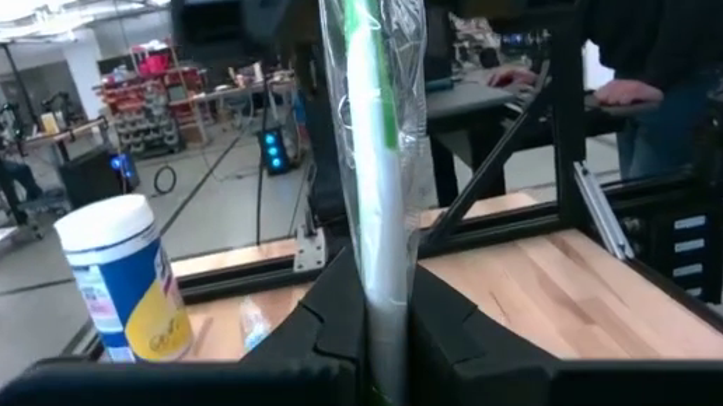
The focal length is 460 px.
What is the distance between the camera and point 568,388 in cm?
3.8

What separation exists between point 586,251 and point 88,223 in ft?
2.168

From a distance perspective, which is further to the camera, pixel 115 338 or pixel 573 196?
pixel 573 196

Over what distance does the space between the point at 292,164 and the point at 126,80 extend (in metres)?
2.078

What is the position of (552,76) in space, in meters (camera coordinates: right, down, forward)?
(0.265, -0.177, 0.642)

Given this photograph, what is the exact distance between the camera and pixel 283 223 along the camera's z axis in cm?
307.8

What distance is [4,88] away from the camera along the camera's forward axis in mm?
4167

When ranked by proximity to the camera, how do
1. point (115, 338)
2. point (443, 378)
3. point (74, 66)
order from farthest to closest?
1. point (74, 66)
2. point (115, 338)
3. point (443, 378)

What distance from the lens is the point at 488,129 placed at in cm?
102.5

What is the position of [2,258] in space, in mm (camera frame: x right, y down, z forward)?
(-3039, 471, 3629)

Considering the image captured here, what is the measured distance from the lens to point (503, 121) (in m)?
1.016

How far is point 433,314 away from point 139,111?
17.331ft

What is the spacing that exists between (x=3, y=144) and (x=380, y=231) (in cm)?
479.8

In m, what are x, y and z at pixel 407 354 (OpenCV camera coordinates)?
(0.008, 0.026, 0.080)

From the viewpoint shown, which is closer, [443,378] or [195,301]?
[443,378]

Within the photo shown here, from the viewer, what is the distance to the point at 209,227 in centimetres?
326.7

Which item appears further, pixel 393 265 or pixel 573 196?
pixel 573 196

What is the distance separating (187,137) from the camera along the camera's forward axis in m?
4.901

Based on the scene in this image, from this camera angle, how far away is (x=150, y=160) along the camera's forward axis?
4950 mm

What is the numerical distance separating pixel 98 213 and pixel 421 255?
1.511 feet

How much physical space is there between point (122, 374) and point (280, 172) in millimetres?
4200

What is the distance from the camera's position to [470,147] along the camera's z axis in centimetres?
106.0

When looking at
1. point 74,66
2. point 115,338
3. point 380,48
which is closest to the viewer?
point 380,48
